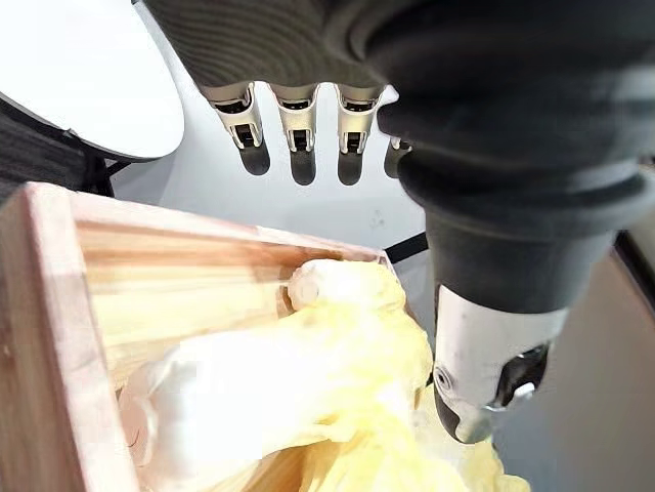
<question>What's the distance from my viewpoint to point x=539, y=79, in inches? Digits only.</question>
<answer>1.9</answer>
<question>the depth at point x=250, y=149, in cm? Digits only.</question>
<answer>15.7</answer>
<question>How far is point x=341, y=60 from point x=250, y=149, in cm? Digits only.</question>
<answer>9.4</answer>
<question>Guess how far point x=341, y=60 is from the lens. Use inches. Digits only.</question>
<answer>3.0</answer>
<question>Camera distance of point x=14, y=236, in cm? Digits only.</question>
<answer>11.2</answer>
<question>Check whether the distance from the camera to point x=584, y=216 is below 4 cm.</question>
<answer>No.</answer>
